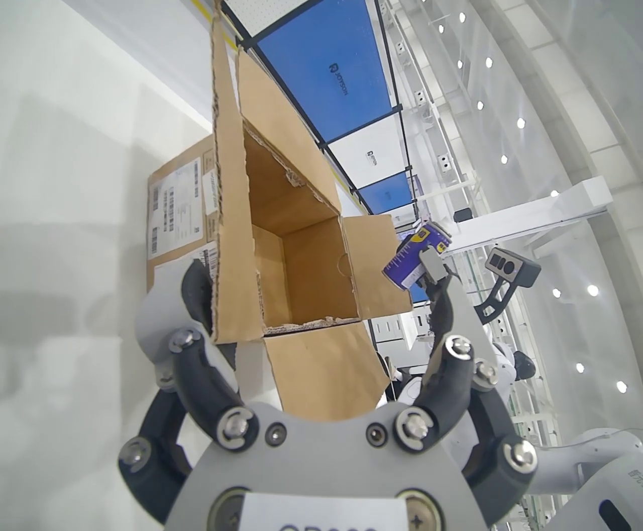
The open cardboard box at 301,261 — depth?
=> About 21 inches from the camera.
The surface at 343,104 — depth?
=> About 103 inches from the camera.
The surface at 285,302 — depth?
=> About 20 inches from the camera.
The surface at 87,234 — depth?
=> About 9 inches from the camera.
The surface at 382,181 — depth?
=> About 165 inches from the camera.
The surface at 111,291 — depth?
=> About 10 inches from the camera.
